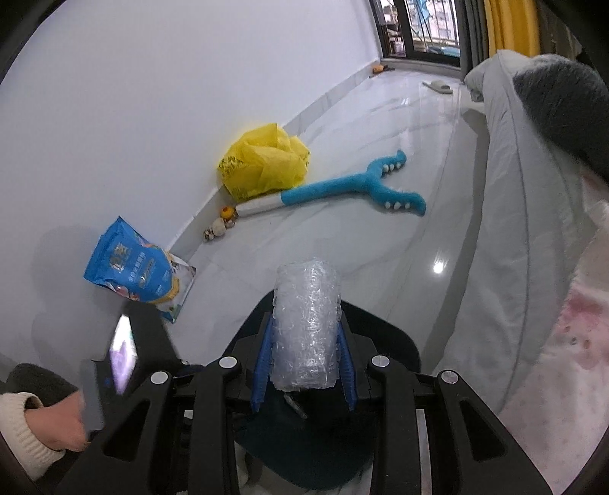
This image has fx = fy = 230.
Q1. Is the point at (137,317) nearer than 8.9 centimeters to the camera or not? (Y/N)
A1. N

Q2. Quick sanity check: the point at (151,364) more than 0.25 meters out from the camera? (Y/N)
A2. N

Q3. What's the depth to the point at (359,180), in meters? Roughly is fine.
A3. 0.70 meters

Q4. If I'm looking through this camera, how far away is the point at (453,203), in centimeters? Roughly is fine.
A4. 60 centimeters

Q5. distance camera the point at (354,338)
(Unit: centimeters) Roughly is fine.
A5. 9 centimeters

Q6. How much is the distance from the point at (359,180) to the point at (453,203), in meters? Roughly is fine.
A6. 0.31 meters

